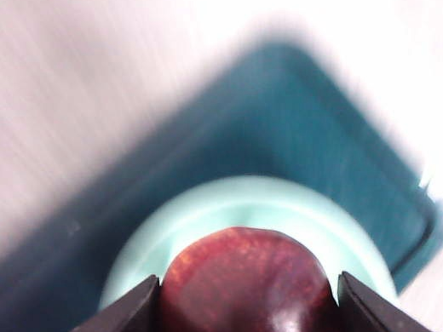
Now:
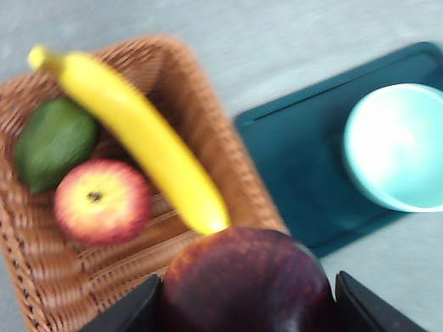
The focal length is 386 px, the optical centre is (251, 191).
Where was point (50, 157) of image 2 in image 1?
out of view
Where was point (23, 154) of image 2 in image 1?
out of view
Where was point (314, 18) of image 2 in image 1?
[34, 42]
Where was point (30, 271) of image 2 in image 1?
out of view
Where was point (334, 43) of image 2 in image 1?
[86, 85]
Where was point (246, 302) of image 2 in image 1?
moved
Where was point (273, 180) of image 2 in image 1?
out of view
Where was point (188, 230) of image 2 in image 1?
out of view
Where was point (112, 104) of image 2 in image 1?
out of view
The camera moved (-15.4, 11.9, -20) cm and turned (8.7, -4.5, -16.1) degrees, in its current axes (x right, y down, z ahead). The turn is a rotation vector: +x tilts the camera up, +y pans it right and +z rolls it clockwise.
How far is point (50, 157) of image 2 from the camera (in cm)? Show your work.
Match in image 1: out of view, so can't triangulate
Depth ≈ 30.9 cm
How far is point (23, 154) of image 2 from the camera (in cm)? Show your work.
Match in image 1: out of view, so can't triangulate
Depth ≈ 31.4 cm
